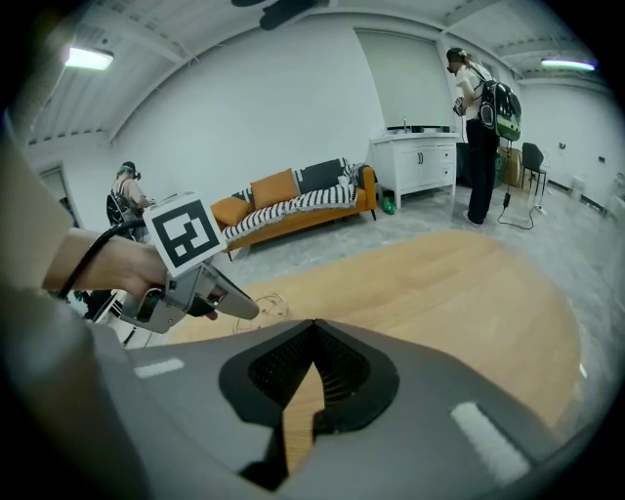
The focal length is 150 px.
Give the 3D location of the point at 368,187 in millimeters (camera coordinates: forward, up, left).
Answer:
(1178, 521, -486)

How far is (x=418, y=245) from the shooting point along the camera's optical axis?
338 millimetres

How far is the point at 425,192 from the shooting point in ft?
5.37

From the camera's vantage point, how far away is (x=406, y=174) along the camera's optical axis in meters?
1.28

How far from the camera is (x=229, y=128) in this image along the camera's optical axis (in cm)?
132.4

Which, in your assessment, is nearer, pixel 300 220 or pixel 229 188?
pixel 300 220

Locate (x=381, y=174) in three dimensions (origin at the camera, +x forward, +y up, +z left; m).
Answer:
(1.558, 0.881, -0.821)

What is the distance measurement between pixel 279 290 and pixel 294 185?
1496 mm

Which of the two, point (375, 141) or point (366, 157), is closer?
point (375, 141)

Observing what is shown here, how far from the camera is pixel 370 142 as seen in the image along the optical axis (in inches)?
58.12

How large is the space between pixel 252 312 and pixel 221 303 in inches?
2.16

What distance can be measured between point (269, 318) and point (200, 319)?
0.23 m

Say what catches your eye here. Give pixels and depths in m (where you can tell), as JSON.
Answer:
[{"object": "cup", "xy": [266, 308], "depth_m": 0.321}, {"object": "backpack", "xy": [504, 110]}, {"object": "table", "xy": [469, 284]}]

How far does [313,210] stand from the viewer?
1.26 metres

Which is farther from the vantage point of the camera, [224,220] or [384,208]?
[384,208]

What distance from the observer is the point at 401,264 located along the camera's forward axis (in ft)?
1.01

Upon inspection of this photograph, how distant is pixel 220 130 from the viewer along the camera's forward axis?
1321mm

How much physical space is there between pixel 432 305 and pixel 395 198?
5.142ft
